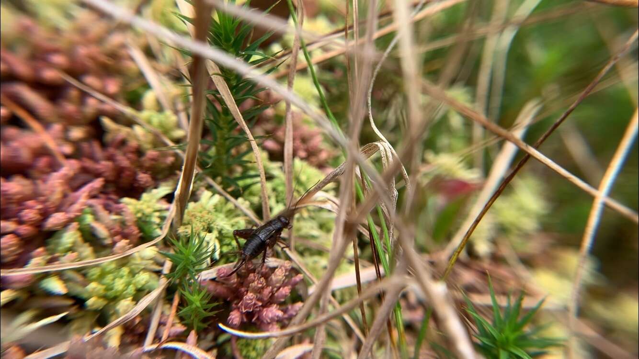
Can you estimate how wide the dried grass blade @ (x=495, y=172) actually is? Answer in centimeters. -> 0.3 cm.
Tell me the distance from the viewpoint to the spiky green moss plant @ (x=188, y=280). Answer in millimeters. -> 63 mm.
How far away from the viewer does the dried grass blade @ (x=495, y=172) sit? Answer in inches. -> 3.7 in.
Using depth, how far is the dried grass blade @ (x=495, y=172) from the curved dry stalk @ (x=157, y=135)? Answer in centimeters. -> 6.9 cm.
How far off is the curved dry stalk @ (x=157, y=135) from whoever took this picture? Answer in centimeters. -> 7.6 cm.
